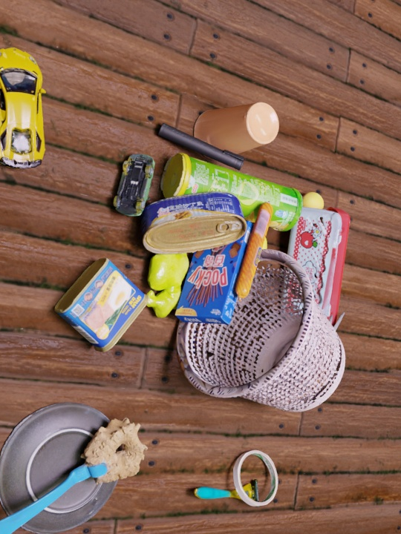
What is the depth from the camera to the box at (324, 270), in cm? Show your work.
Edges: (346, 212), (332, 324)
True size parallel to the image plane ≈ 18.5 cm
Size in the image = √((346 - 332)² + (324 - 212)²) = 113 px
Focal length ≈ 680 px
Depth = focal length × true size / size in the image = 680 × 18.5 / 113 = 111.3 cm
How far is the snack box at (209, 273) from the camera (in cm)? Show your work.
Edges: (247, 221), (226, 323)
True size parallel to the image plane ≈ 15.3 cm
Size in the image = √((247 - 226)² + (323 - 221)²) = 104 px
Depth = focal length × true size / size in the image = 680 × 15.3 / 104 = 100.0 cm
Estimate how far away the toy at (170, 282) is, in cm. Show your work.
Edges: (170, 254), (163, 317)
True size parallel to the image plane ≈ 9.4 cm
Size in the image = √((170 - 163)² + (317 - 254)²) = 63 px
Depth = focal length × true size / size in the image = 680 × 9.4 / 63 = 101.5 cm
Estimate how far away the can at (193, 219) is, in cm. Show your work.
Edges: (141, 229), (244, 218)
True size parallel to the image plane ≈ 14.7 cm
Size in the image = √((244 - 141)² + (229 - 218)²) = 104 px
Depth = focal length × true size / size in the image = 680 × 14.7 / 104 = 96.1 cm
